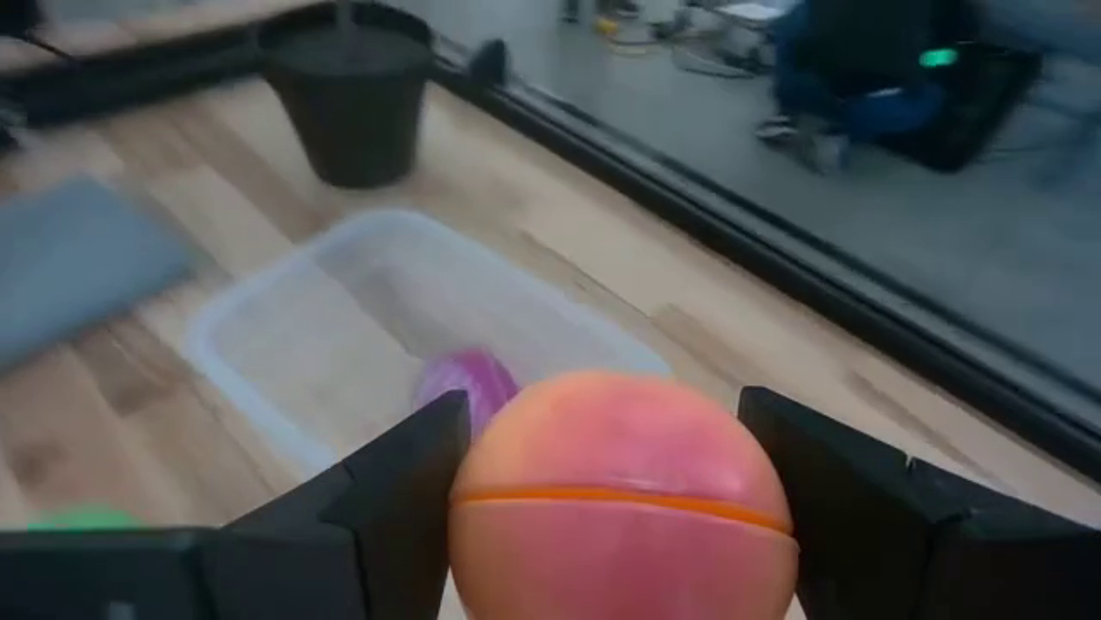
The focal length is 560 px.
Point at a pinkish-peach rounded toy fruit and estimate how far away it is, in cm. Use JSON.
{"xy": [621, 517], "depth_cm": 7.0}
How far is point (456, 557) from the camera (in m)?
0.080
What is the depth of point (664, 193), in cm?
44.1
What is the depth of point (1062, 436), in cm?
33.5
